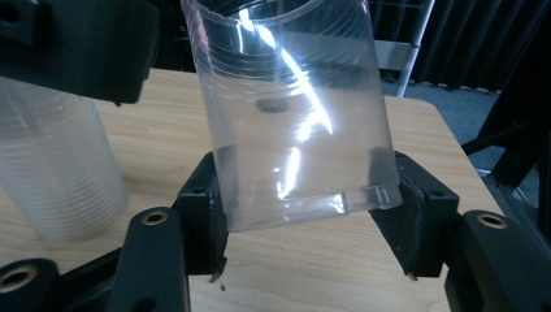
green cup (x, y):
Green cup not found
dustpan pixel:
Not in frame
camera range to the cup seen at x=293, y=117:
7cm
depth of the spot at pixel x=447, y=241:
7cm
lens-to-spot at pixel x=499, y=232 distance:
6cm
